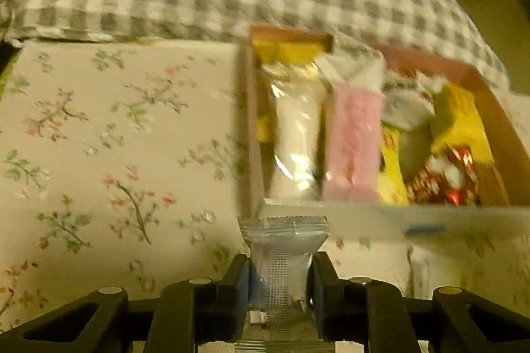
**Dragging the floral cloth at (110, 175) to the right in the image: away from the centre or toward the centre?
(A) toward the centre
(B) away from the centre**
A

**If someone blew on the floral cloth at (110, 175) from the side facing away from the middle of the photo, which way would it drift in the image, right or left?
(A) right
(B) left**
A

